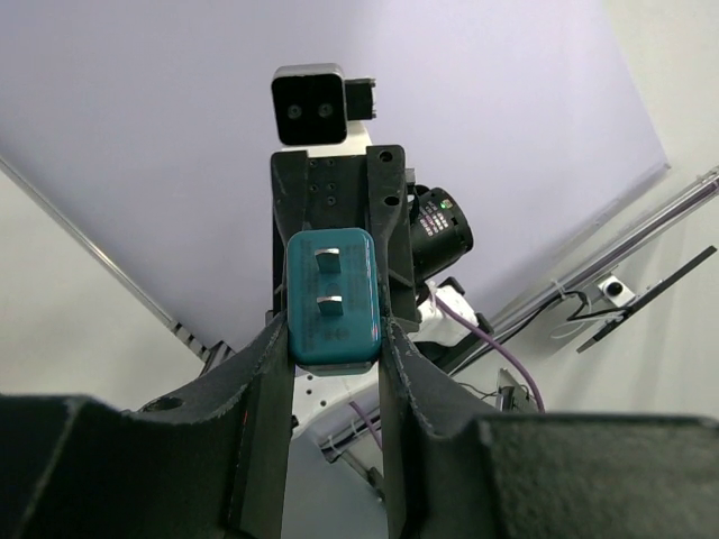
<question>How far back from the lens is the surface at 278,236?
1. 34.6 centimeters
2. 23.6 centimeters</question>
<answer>2</answer>
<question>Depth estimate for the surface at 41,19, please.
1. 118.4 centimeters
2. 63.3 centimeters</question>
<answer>2</answer>
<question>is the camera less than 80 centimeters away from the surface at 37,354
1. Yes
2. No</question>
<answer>1</answer>
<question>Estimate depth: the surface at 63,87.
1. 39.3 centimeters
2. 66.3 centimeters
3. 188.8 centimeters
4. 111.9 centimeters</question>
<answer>2</answer>
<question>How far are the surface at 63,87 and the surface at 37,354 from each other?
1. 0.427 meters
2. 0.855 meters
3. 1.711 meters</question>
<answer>1</answer>
